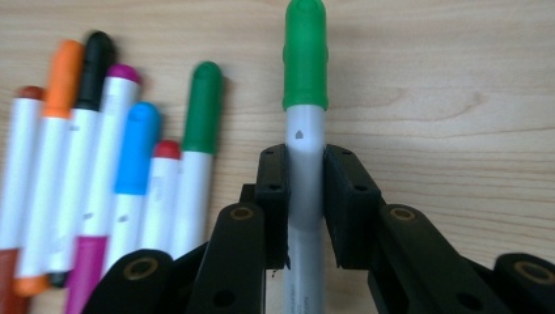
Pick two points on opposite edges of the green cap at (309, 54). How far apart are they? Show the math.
Actual size: about 1.7 cm
Endpoints: (283, 54), (327, 54)
Size in pixels = 327 - 283 = 44 px
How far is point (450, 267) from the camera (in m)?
0.053
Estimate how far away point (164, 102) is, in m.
0.157
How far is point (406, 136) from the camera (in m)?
0.132
